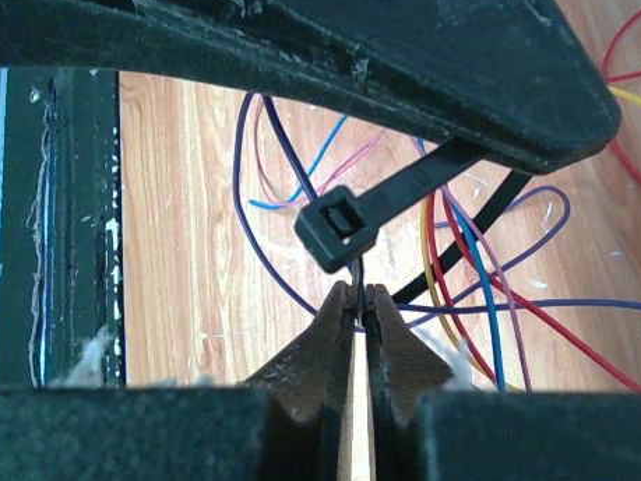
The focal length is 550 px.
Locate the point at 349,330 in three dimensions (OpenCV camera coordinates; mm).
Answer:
(6, 18, 111)

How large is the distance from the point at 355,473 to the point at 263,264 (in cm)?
16.8

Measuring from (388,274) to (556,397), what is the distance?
20.6 cm

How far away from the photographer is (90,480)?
3.3 cm

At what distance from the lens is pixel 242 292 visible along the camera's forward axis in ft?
0.916

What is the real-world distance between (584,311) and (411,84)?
15.9 cm

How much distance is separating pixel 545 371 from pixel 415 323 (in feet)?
0.177

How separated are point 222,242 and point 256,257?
0.080 feet

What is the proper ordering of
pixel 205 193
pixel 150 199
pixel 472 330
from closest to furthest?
pixel 472 330, pixel 205 193, pixel 150 199

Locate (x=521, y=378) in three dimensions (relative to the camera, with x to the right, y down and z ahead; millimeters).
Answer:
(77, 52, 202)

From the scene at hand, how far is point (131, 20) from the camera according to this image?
0.077 metres

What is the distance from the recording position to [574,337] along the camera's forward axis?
0.194 metres

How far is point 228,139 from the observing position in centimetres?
30.4

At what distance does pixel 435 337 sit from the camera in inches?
8.71

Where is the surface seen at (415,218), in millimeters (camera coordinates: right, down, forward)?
(42, -10, 237)

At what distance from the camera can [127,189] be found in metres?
0.341

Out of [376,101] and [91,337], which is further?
[91,337]

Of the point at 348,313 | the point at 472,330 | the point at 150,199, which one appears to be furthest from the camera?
the point at 150,199

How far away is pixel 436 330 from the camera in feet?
0.735

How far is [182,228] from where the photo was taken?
12.19 inches

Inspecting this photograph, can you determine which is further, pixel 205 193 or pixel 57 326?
pixel 57 326

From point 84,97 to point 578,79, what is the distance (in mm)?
380

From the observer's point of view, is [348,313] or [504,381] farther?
[504,381]
